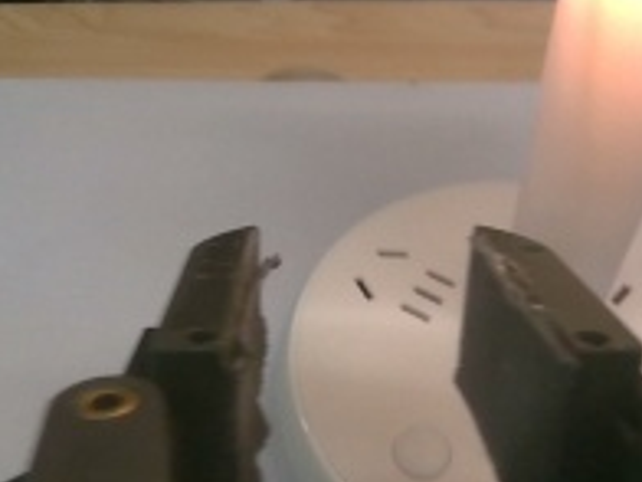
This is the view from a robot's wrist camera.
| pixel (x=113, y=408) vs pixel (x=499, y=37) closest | pixel (x=113, y=408) |
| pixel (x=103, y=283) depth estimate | 22.2 cm |
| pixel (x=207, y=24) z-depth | 36.4 cm |
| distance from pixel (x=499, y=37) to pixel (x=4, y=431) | 27.8 cm |
